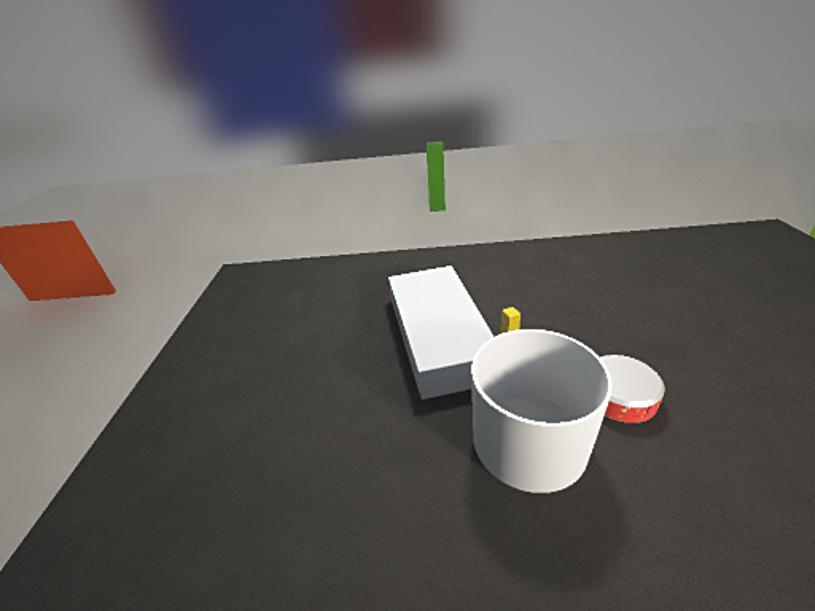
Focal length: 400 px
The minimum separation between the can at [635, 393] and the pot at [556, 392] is 29 millimeters.
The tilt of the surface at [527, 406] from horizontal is 0 deg.
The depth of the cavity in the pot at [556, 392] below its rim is 103 millimeters.
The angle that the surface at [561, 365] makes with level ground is 89 deg.
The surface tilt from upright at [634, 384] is 90 deg.
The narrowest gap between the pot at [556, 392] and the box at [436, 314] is 27 millimeters.
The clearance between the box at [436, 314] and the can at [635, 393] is 98 millimeters.
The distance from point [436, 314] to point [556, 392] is 194 millimeters.
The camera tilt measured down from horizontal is 35 deg.
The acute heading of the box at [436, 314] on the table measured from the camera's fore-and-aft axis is 8 deg.
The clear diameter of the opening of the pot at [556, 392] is 125 millimeters.
